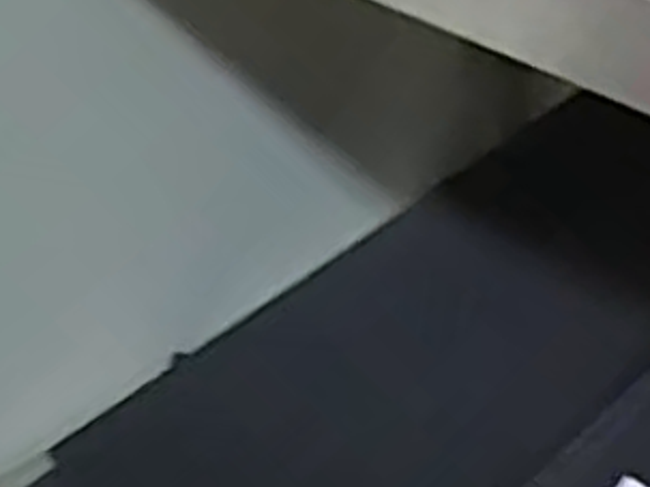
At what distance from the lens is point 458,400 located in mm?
681

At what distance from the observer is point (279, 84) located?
91.8 cm

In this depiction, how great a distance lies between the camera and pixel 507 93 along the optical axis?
1.011 meters

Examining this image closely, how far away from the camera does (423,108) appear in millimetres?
982

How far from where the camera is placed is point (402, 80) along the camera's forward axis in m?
0.927

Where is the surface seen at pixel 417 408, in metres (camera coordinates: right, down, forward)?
(0.050, 0.089, 0.681)

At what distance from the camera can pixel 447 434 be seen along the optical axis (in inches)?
26.34

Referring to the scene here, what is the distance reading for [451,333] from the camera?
27.90 inches

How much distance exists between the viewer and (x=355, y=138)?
100.1 centimetres

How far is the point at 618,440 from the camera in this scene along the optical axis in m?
0.773
